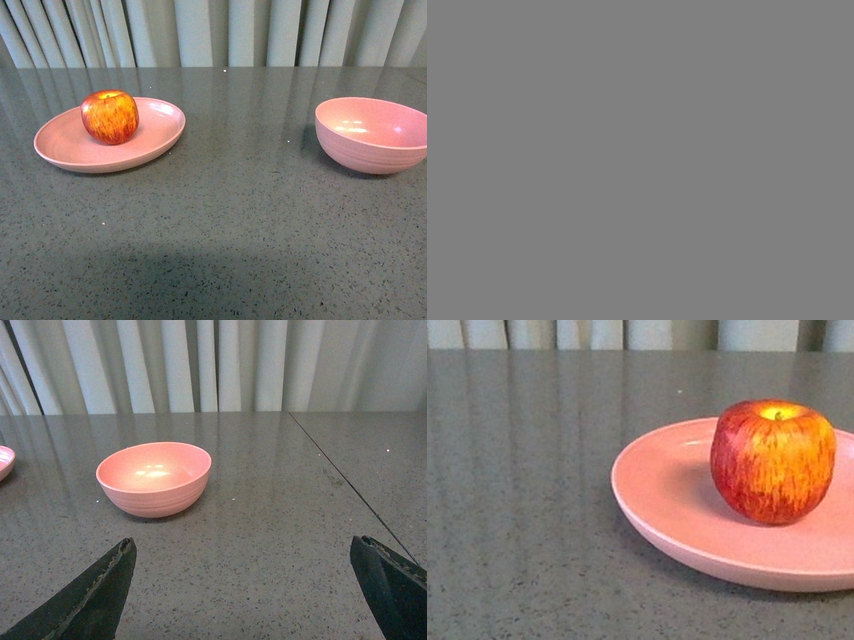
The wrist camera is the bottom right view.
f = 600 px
**Question:** Looking at the picture, what's the actual width of the apple near (774,458)?
A. 2 cm
B. 7 cm
C. 3 cm
D. 14 cm
**Answer:** B. 7 cm

